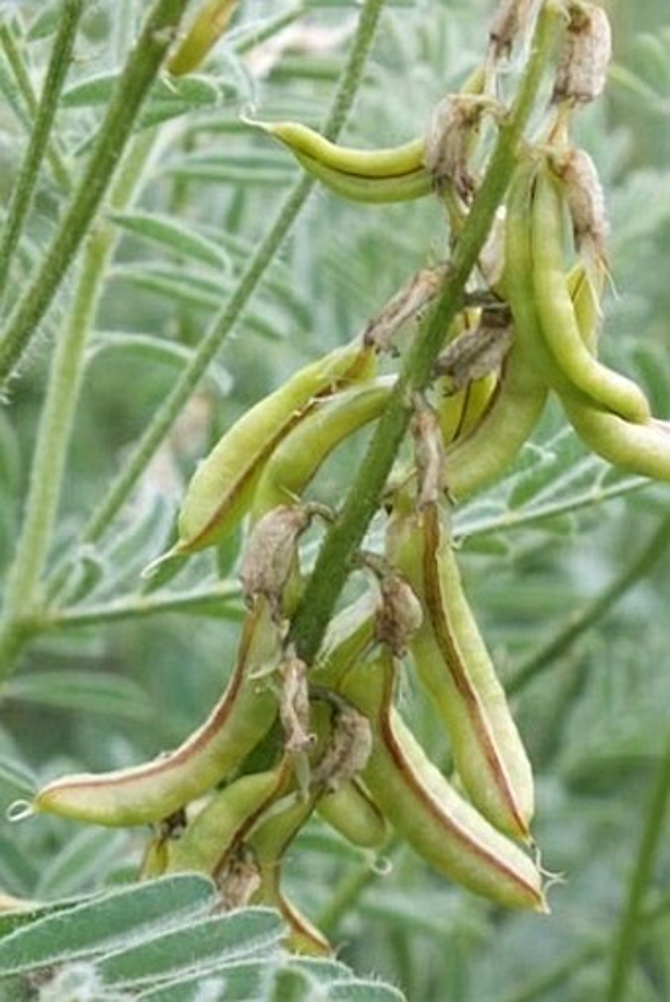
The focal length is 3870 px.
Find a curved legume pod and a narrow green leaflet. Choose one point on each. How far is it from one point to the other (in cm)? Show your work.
Curved legume pod: at (513, 376), depth ~ 27.9 cm
Narrow green leaflet: at (194, 947), depth ~ 27.6 cm
Offset across the image ~ 4.7 cm
Depth offset = 27.9 - 27.6 = 0.3 cm
Total distance = sqrt(offset across the image**2 + depth offset**2) = sqrt(4.7**2 + 0.3**2) = 4.7 cm
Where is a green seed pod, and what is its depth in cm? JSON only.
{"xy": [464, 678], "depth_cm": 28.2}
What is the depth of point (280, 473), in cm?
28.6
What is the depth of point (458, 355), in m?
0.277
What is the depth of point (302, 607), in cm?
28.7
